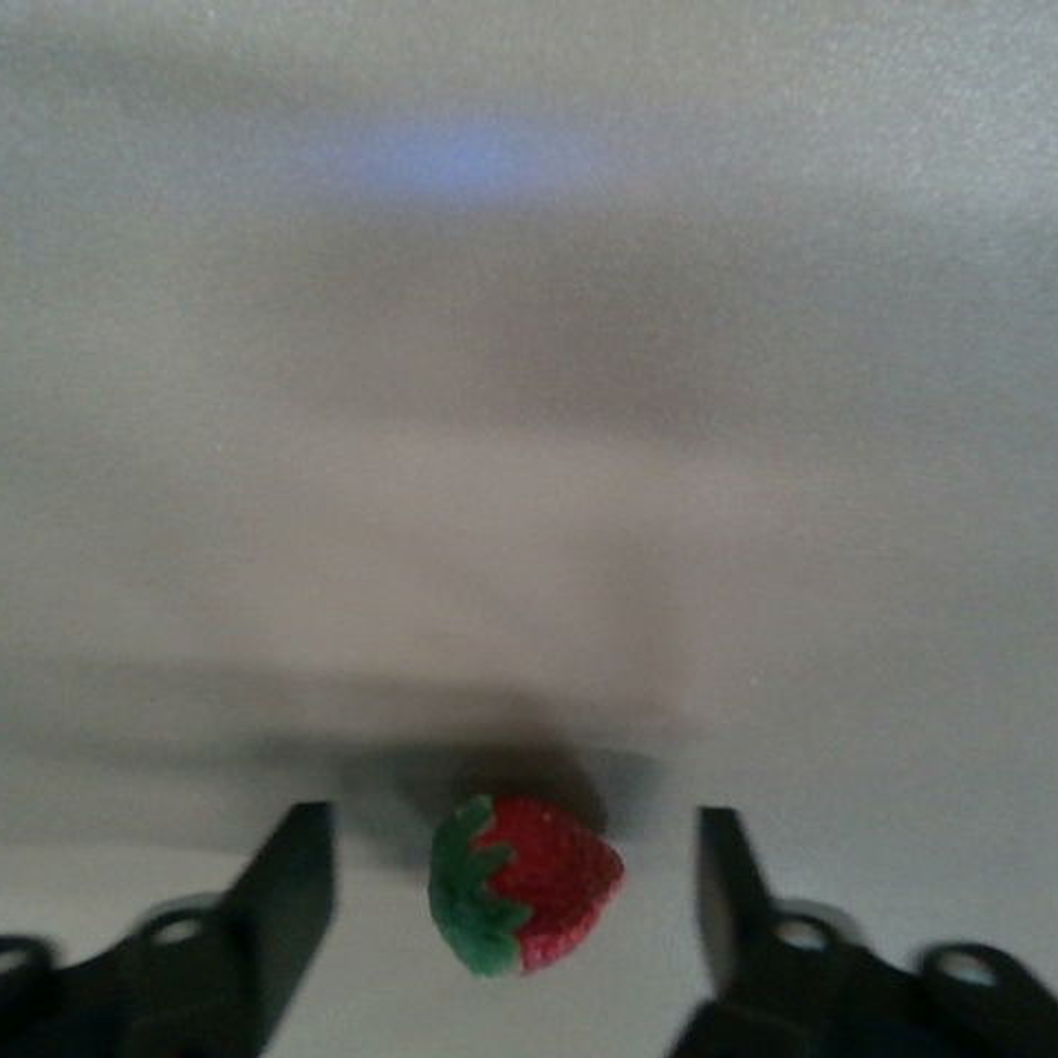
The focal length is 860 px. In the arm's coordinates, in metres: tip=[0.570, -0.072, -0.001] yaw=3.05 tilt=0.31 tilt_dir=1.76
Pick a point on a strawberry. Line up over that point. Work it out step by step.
Strawberry: pixel (521, 887)
Spot straight below the gripper: (522, 842)
Offset right in the image ≈ 0.000 m
Offset up in the image ≈ 0.009 m, after correcting for the viewing angle (in raw pixels, the point is below the landing spot)
Image right, in the arm's axes = (cos(yaw), sin(yaw)) = (cos(3.05), sin(3.05)) = (-0.996, 0.091)
Image up, in the arm's axes = (-sin(yaw), cos(yaw)) = (-0.091, -0.996)
Move = offset right · image right + offset up · image up = 0.000 · (-0.996, 0.091) + 0.009 · (-0.091, -0.996) = (-0.001, -0.009) m
Goal = tip + move = (0.570, -0.072) + (-0.001, -0.009) = (0.569, -0.081) m
Length of the move = √((-0.001)² + (-0.009)²) = 0.009 m
Lined up before the move (within 0.02 m)? 0.009 < 0.02, so yes
